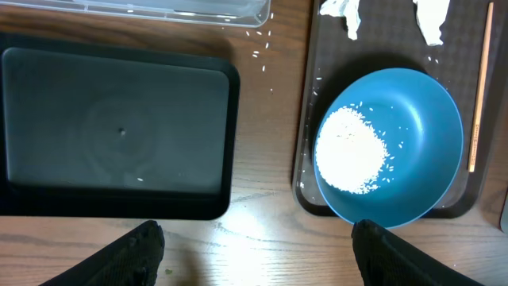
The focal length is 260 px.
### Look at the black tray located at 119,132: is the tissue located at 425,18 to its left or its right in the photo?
right

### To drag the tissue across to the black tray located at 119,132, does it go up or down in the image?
down

